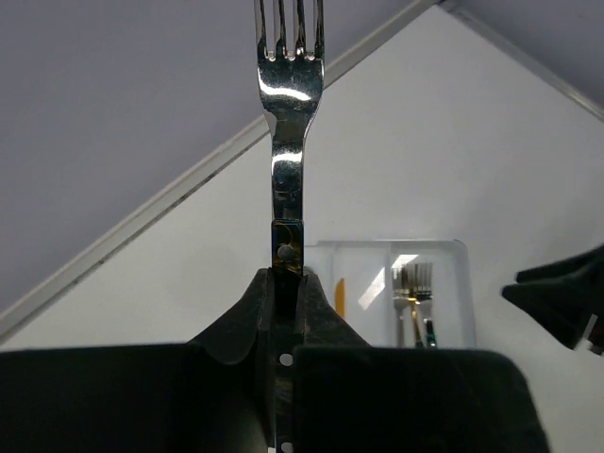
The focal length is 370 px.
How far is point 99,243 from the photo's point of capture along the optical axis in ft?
1.86

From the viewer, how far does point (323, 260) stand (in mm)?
554

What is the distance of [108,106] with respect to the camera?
0.40 meters

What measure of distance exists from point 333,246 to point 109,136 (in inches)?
13.07

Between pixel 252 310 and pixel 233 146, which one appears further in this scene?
pixel 233 146

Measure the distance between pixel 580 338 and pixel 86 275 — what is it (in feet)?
2.06

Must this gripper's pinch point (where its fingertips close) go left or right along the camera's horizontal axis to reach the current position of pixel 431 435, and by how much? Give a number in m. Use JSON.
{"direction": "right", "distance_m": 0.016}

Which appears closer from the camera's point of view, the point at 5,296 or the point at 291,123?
the point at 291,123

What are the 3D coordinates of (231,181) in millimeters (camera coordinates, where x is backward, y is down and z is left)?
(-601, -81, 119)

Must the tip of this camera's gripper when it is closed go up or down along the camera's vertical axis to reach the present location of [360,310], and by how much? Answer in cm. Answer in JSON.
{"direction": "down", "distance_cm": 9.6}

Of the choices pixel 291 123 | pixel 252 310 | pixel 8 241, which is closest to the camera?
pixel 252 310

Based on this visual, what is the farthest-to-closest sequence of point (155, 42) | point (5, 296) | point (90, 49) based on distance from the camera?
point (5, 296) → point (155, 42) → point (90, 49)

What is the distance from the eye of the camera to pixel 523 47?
67.7 centimetres

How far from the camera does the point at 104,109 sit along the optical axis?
401 millimetres

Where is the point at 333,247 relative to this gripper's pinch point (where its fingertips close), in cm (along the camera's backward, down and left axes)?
(-41.0, 0.8, -5.0)

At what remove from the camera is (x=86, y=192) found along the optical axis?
47.7 centimetres

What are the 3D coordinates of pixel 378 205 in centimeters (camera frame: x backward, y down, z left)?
(-58.1, -4.2, -11.7)

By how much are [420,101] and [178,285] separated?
0.50 m

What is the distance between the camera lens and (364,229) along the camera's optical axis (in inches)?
22.41

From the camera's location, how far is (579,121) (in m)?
0.61

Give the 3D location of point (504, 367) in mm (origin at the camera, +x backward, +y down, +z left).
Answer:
(-32, 12, -17)

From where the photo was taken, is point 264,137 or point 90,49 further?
point 264,137

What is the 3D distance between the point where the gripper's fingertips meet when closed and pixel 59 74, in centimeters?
33.3

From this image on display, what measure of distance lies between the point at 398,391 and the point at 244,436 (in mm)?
50

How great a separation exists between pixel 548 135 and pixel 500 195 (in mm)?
144

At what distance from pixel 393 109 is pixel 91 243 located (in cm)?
53.8

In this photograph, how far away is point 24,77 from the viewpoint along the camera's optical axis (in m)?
0.32
